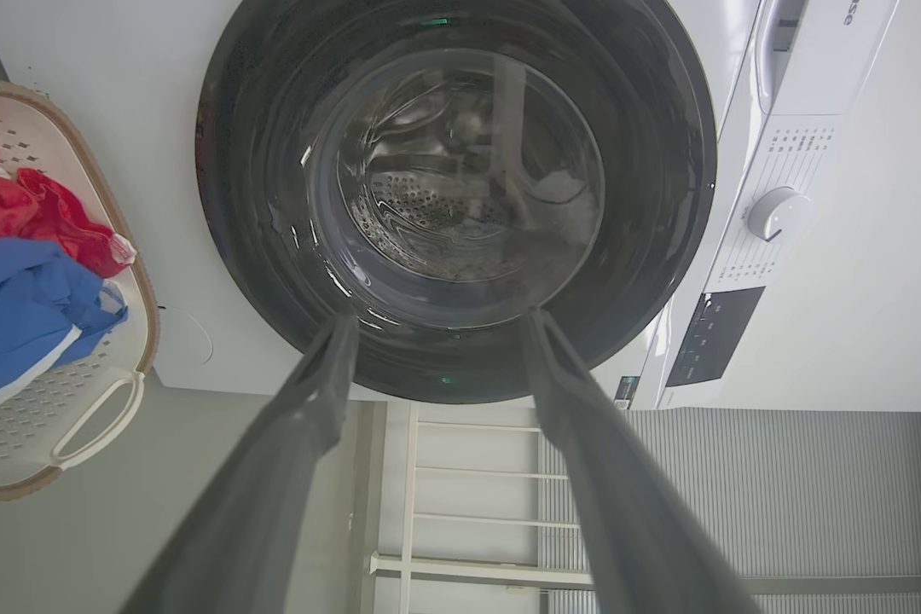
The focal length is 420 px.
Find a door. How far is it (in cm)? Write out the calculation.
Pixel: (256, 212)
Endpoints: (201, 201), (710, 201)
Size in the image = 710 - 201 = 509 px
Actual size ~ 49.6 cm
Depth = focal length * actual size / size in the image = 420 * 49.6 / 509 = 40.9 cm
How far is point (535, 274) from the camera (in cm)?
49.6
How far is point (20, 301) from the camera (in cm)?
33.8
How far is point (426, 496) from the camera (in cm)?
202.5
